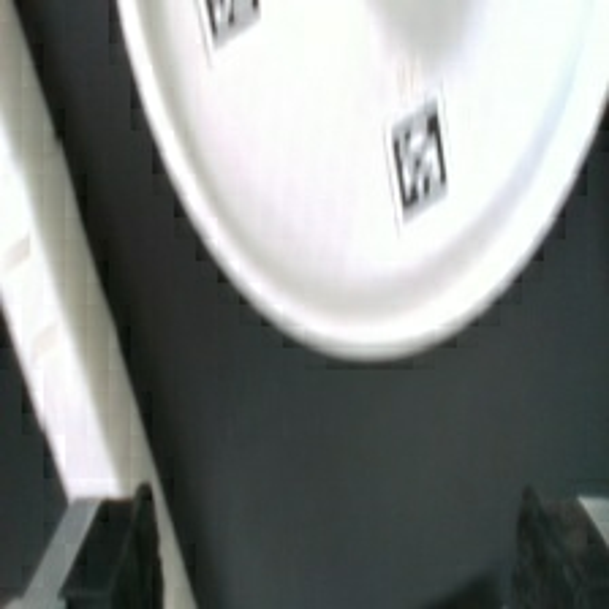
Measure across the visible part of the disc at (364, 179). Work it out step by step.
True size ≈ 16.0 cm
Edge pixels: (175, 179), (572, 179)
Size in the image = 572 − 175 = 397 px
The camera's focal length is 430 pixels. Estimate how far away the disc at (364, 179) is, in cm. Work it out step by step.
Distance = focal length × true size ÷ size in the image = 430 × 16.0 ÷ 397 = 17.3 cm
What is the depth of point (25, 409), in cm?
19.5
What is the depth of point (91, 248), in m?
0.18
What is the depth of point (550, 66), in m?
0.18
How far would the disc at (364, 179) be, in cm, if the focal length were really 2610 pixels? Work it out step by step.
Distance = focal length × true size ÷ size in the image = 2610 × 16.0 ÷ 397 = 105.2 cm
